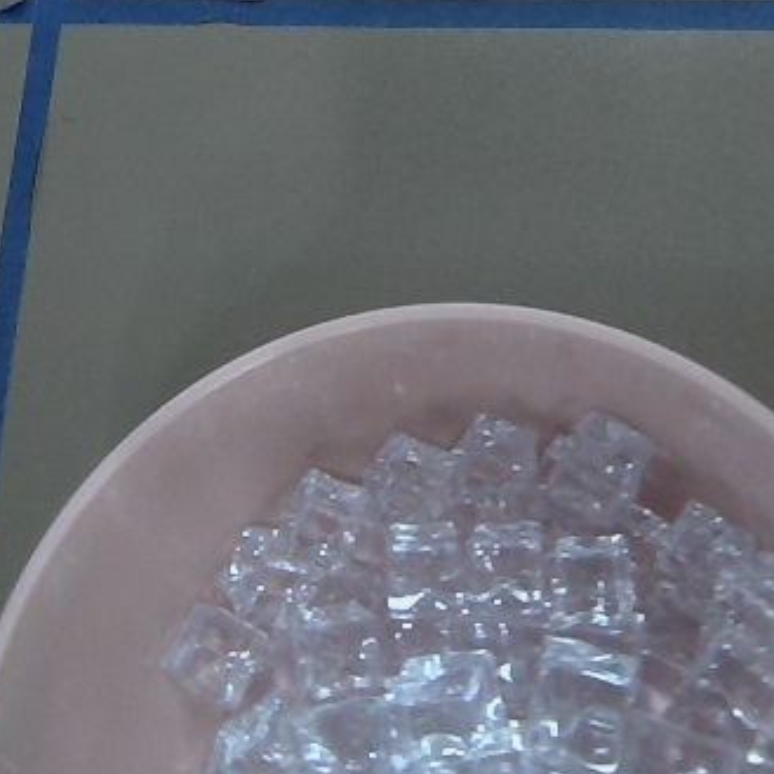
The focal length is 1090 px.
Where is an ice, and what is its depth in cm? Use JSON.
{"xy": [215, 659], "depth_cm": 27.7}
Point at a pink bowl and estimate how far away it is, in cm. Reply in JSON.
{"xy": [74, 714], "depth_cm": 24.8}
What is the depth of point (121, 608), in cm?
25.8
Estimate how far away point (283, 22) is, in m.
0.353
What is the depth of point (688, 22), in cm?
34.1
